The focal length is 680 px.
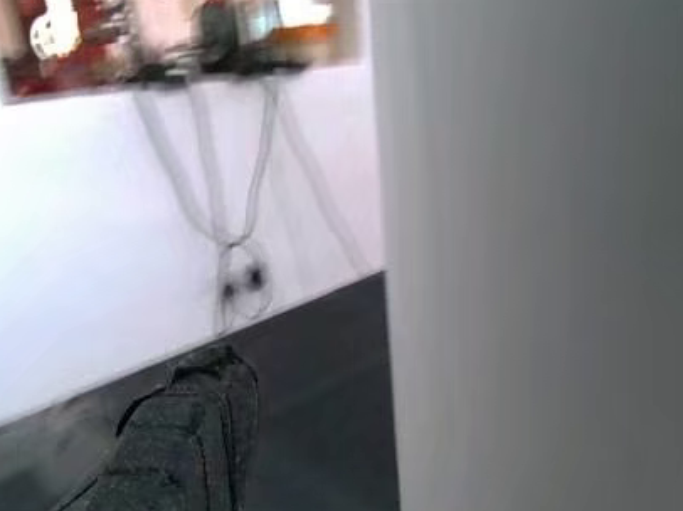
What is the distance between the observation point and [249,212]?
1004 millimetres

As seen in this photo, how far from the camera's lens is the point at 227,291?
101.0cm

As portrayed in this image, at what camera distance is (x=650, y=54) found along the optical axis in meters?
0.034

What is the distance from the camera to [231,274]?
1008 mm

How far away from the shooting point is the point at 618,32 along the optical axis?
34 mm

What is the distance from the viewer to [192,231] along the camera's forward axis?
3.141 feet

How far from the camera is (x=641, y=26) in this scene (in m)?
0.033

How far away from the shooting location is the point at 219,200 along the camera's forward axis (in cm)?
97.2
